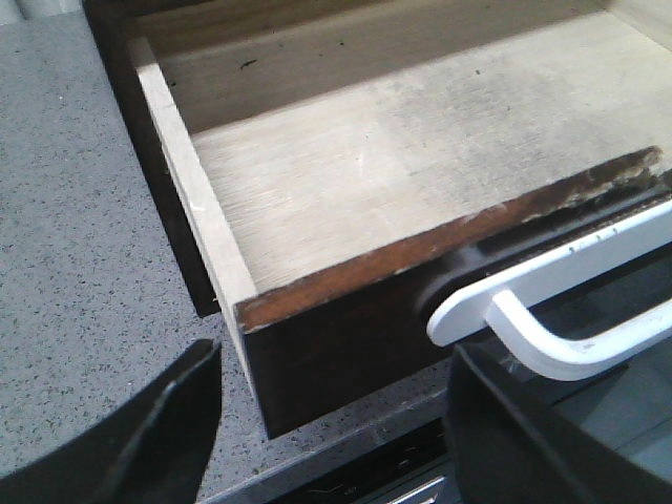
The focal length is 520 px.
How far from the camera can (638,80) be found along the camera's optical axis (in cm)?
31.9

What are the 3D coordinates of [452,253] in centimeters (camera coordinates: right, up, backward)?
(3.1, -0.6, -14.0)

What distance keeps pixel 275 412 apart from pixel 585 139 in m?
0.222

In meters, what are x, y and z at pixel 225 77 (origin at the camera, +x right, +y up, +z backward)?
(-0.067, 0.092, -0.311)

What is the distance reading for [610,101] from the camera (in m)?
0.305

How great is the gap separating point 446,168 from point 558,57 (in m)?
0.132

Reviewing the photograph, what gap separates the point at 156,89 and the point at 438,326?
14.4cm

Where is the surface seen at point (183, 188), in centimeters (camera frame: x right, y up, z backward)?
(-5.2, 1.4, -17.5)

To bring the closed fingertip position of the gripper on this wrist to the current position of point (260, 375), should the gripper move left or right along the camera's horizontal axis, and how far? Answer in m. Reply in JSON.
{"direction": "left", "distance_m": 0.020}

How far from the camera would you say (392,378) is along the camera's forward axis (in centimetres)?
18.8

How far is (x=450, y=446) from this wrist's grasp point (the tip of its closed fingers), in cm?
2.9

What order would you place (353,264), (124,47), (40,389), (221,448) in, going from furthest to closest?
(40,389), (221,448), (124,47), (353,264)

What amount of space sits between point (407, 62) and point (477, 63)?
0.044m

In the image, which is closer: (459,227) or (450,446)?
(450,446)

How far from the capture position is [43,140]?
0.472m

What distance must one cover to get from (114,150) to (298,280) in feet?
1.275

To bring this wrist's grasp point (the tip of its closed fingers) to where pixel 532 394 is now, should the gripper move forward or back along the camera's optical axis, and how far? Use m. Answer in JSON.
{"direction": "back", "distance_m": 0.024}

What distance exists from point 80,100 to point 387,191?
15.49 inches

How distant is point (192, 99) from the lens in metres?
0.299

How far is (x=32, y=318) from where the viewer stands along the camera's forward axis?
0.345 metres

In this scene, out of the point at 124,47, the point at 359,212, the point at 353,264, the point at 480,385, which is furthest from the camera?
the point at 359,212

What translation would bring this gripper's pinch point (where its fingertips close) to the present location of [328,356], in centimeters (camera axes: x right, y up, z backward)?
(-0.2, -0.4, -3.6)

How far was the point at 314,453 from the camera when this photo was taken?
28.7 centimetres

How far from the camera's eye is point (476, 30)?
1.152 feet

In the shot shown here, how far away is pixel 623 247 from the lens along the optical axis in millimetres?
178

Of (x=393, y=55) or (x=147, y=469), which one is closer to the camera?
(x=147, y=469)

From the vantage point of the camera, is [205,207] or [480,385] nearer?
[480,385]
